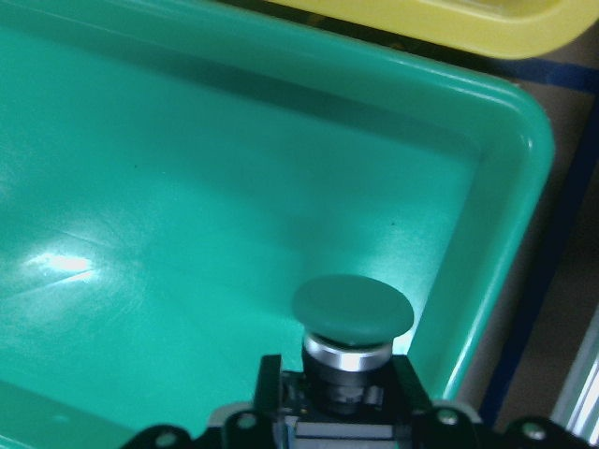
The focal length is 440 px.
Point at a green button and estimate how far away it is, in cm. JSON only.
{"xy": [354, 311], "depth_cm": 14.3}
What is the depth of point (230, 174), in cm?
21.2
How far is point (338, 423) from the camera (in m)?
0.13
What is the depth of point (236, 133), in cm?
20.8
